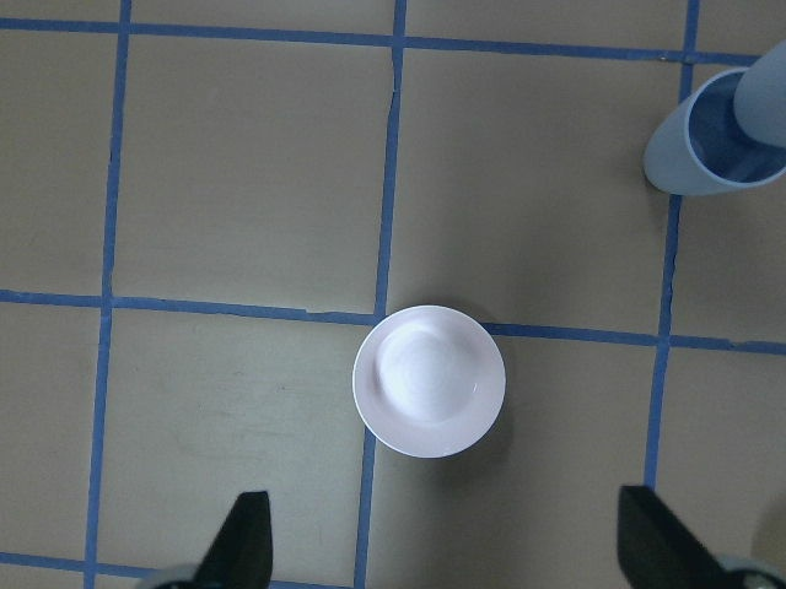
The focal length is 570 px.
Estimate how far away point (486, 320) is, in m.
0.488
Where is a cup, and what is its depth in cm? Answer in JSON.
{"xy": [680, 166], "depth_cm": 40.4}
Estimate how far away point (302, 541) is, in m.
0.499
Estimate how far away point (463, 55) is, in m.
0.484
